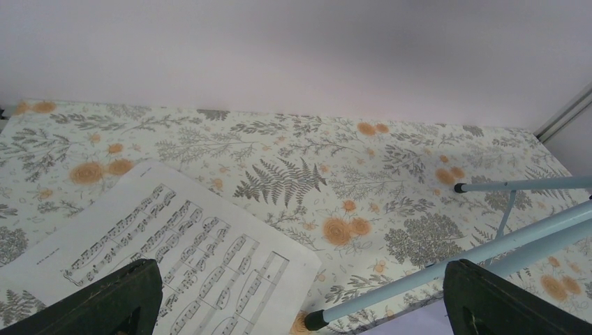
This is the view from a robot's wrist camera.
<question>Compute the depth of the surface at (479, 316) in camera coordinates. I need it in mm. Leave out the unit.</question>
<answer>77</answer>
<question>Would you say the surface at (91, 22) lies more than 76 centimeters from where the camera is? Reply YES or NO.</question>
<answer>NO</answer>
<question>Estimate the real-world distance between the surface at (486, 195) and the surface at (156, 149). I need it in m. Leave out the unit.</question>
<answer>0.608</answer>
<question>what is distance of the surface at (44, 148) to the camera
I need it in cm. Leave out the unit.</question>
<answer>42.7</answer>
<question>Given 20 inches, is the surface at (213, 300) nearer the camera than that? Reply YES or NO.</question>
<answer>YES</answer>
